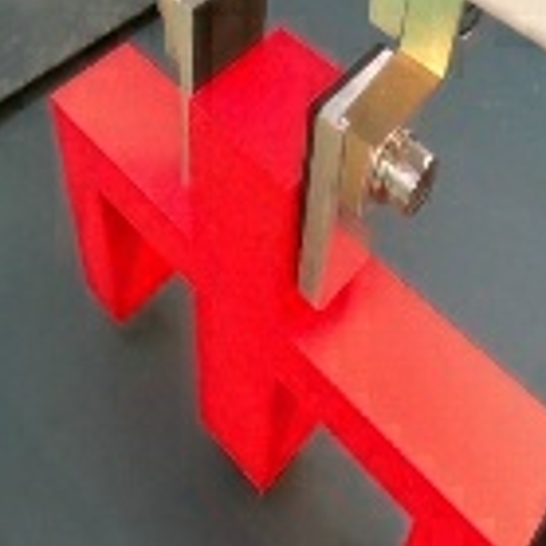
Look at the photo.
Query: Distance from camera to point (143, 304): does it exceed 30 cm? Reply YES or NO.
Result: NO.
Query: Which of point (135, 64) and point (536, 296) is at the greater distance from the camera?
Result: Point (536, 296).
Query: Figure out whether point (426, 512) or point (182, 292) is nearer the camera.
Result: Point (426, 512).
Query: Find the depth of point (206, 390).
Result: 19.8 cm.
